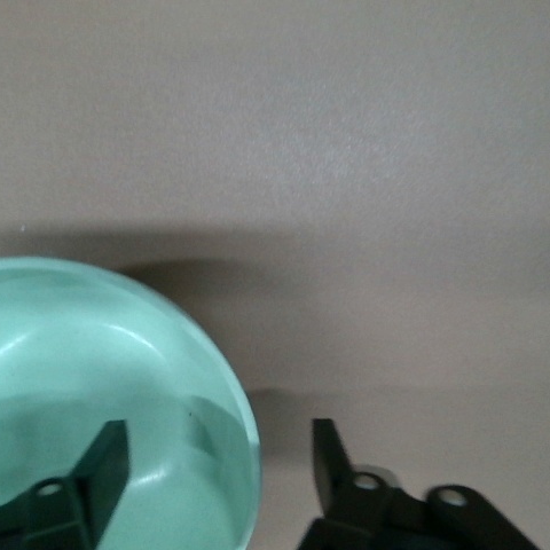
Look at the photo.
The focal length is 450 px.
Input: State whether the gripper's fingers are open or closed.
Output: The gripper's fingers are open, with a wide gap between them.
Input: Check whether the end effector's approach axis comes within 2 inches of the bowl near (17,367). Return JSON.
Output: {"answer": false}
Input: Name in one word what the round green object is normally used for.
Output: Eating
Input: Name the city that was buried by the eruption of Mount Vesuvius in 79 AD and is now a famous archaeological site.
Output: The city was Pompeii, in what is now Italy.
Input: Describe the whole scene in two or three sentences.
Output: A shiny mint-green bowl sits at the lower left on a plain greyish-beige surface, partly cut off by the edge of the photo. Two black gripper fingers with metal screws reach in from the bottom, one over the bowl and the other to its right. Soft shadows fall on the surface around the bowl.
